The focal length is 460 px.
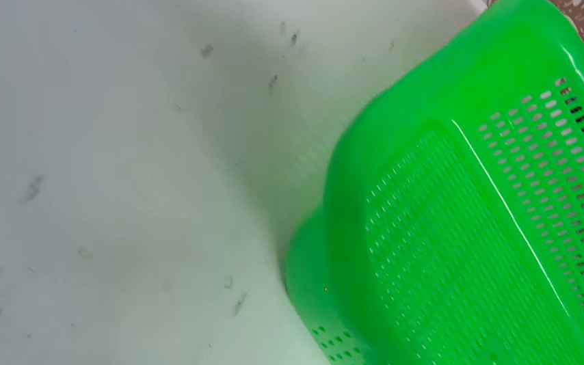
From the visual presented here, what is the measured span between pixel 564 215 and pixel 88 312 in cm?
30.7

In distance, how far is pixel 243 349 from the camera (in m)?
0.22

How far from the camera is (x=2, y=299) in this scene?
17.9 cm

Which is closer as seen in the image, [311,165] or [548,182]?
[311,165]

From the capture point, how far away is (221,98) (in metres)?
0.25

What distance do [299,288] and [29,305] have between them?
0.11 meters

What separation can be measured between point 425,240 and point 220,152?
5.77 inches

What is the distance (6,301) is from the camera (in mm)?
179

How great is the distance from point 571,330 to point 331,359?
0.761 feet

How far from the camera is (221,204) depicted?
0.766ft

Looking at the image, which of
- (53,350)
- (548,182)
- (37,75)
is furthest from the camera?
(548,182)

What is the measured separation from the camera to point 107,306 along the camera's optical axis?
0.20m

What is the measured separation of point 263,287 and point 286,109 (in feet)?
0.32

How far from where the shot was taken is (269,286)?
23.6 cm

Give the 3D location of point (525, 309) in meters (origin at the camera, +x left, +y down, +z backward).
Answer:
(-0.175, 0.089, -0.330)

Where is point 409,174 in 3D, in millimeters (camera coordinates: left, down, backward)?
(-80, -5, -304)

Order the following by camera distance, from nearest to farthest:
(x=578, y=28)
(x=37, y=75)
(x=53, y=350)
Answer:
(x=53, y=350) → (x=37, y=75) → (x=578, y=28)

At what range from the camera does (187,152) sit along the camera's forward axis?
23.1cm

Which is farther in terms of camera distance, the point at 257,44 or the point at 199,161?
the point at 257,44

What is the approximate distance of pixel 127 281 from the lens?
202 mm

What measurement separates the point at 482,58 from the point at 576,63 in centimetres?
8.3

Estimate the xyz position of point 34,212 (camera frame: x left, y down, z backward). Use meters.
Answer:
(0.100, 0.011, -0.191)

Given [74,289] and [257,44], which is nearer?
[74,289]
